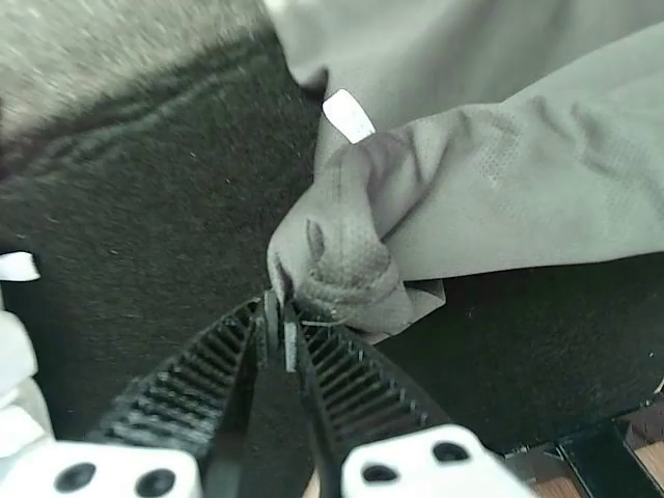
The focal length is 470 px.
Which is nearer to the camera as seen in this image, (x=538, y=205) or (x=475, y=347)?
(x=538, y=205)

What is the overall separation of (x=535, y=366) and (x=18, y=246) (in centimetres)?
25.7

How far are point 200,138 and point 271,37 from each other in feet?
0.155

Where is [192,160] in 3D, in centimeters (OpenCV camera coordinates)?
(-5.2, -3.3, 19.2)

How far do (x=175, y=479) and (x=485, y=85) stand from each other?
15.1cm

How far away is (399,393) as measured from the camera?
0.094 metres

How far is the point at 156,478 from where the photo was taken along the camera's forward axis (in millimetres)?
72

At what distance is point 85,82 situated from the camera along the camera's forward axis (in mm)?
179

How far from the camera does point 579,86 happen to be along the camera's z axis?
0.530 feet

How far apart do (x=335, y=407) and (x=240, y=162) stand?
0.125 meters

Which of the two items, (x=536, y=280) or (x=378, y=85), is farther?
(x=536, y=280)

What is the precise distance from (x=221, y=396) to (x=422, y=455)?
4.0 centimetres

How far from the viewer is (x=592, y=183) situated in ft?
0.553

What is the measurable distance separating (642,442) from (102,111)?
32.8 centimetres

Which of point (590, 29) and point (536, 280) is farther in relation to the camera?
point (536, 280)

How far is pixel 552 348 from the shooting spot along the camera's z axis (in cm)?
24.5

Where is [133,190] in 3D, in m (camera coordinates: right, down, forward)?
(-0.077, -0.022, 0.196)

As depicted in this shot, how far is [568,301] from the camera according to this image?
9.11 inches

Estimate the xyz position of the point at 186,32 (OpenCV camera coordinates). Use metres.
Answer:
(-0.049, -0.077, 0.173)

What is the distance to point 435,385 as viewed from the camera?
0.255 m

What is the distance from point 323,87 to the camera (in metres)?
0.178
